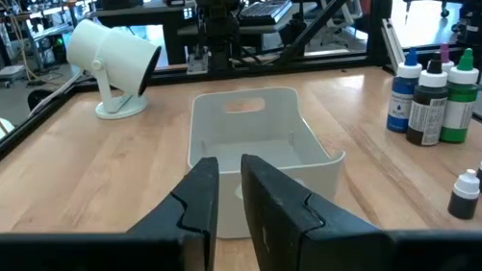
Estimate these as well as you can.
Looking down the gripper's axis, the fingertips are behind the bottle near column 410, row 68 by 309 mm.
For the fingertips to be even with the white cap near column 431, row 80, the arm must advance 274 mm.
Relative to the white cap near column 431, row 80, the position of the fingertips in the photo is lower.
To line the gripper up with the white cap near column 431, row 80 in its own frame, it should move 276 mm right and 40 mm down.
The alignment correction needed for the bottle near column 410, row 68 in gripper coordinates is 271 mm right and 34 mm down.
